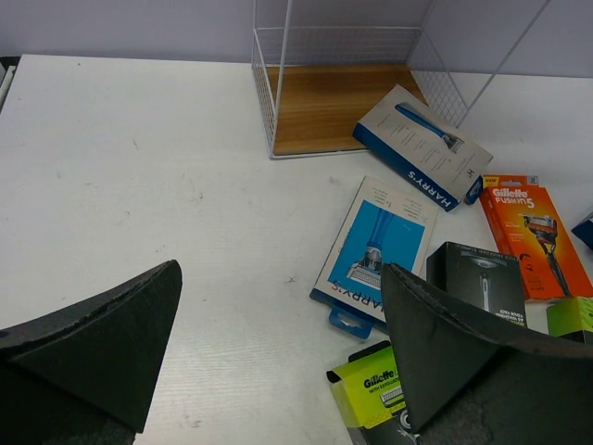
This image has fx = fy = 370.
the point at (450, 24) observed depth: 0.620 m
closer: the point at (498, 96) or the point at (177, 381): the point at (177, 381)
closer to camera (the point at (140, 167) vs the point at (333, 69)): the point at (140, 167)
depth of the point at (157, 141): 0.534 m
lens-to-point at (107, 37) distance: 0.575 m
